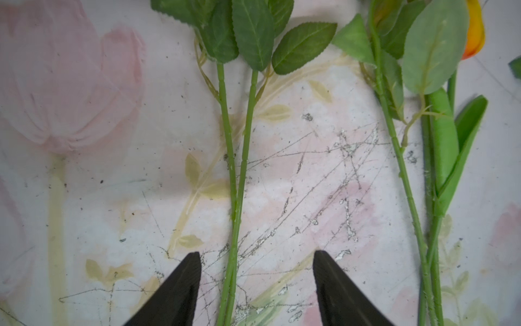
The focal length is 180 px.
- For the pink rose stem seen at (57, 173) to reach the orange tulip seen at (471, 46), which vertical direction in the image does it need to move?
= up
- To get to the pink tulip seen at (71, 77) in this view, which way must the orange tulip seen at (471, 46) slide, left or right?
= left
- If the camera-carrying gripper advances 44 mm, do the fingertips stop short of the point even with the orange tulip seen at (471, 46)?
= Yes
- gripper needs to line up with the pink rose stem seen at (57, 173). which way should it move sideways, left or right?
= left
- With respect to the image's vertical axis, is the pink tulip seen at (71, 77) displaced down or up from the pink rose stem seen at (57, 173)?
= up
